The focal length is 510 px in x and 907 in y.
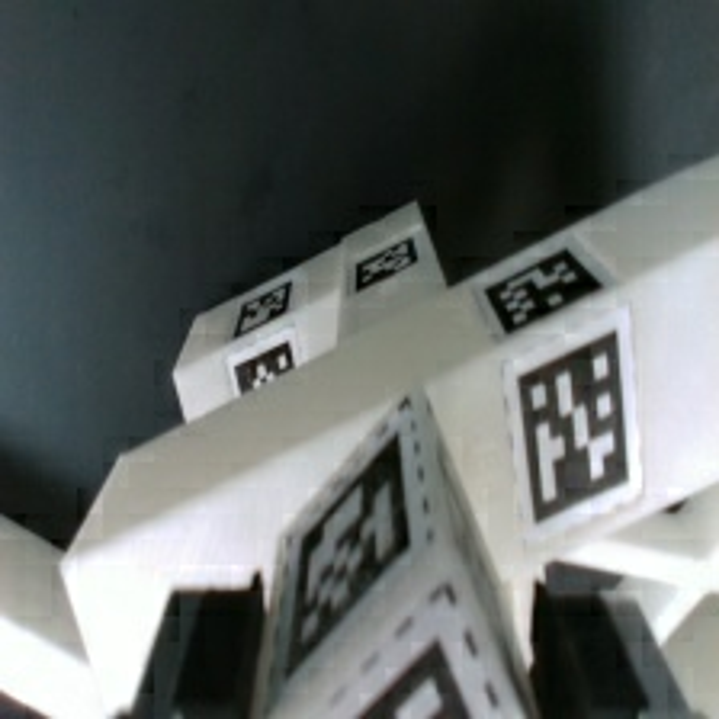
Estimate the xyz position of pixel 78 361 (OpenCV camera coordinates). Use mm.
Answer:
(-115, 2, 205)

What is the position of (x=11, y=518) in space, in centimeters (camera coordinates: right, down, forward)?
(-15.2, 4.0, 21.8)

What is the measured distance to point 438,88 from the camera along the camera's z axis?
18.8 centimetres

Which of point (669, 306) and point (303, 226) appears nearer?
point (669, 306)

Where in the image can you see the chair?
(418, 515)

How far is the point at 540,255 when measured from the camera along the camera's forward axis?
0.124 meters

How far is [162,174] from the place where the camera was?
0.192 m

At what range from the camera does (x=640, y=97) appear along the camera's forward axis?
18.9 cm

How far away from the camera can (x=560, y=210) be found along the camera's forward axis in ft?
0.645

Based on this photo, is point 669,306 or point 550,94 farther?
point 550,94

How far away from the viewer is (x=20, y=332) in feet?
0.664

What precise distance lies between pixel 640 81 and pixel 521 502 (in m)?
0.129

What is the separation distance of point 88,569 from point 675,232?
0.131 metres

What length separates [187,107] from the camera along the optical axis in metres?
0.187

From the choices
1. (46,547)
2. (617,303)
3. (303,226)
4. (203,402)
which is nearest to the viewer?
(617,303)

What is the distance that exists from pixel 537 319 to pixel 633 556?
0.047m

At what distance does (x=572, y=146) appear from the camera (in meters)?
0.192
